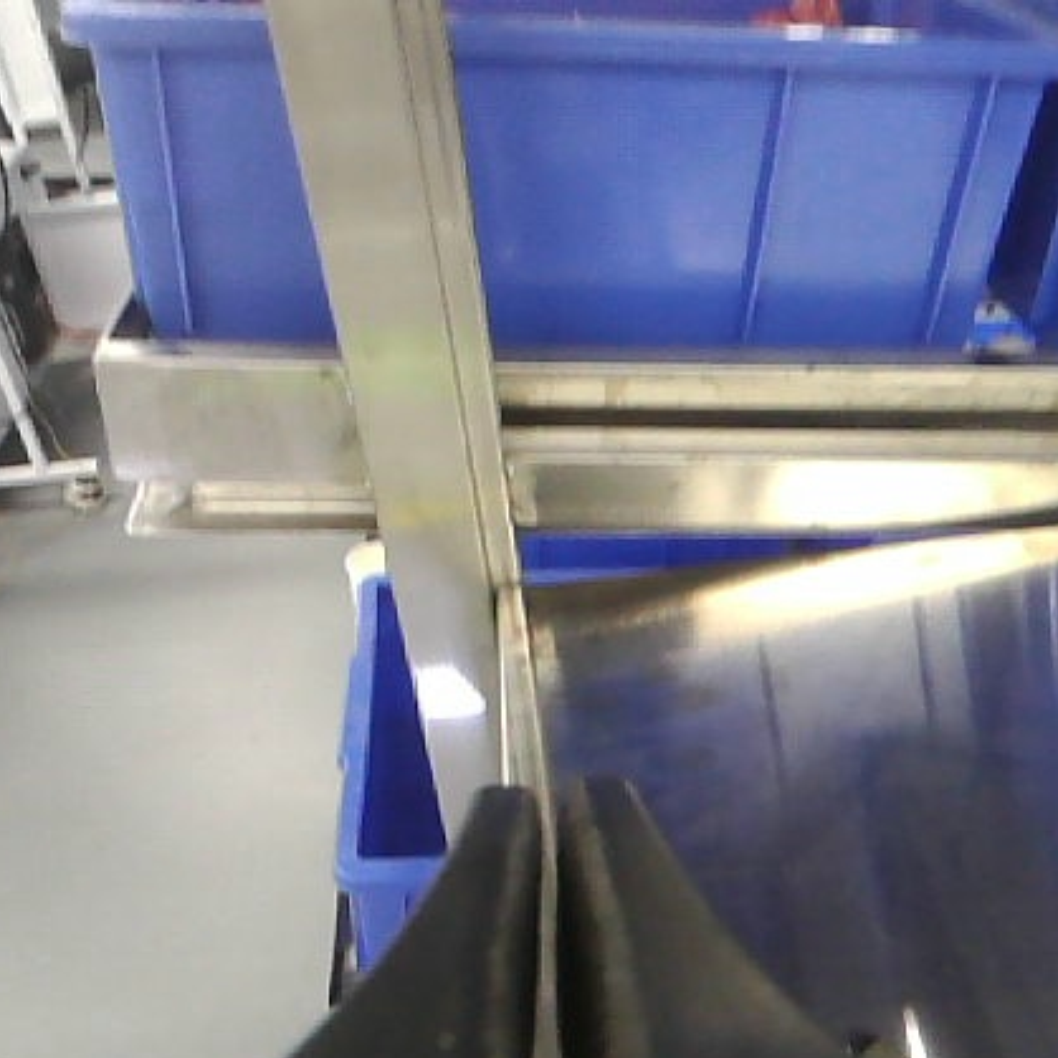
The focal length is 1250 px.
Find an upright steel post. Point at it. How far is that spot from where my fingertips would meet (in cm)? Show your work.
Where the fingertips would meet: at (550, 871), depth: about 12.0 cm
Upright steel post: at (388, 304), depth: about 53.8 cm
Ahead = object depth - fingertip depth = 53.8 - 12.0 = 41.8 cm
Right of the fingertips: about -6.9 cm
Down from the fingertips: about -14.0 cm
Total distance = sqrt(ahead^2 + right^2 + down^2) = sqrt(41.8^2 + (-6.9)^2 + (-14.0)^2) = 44.6 cm
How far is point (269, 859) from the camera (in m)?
1.537
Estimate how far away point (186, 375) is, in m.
0.594
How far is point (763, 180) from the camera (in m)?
0.608
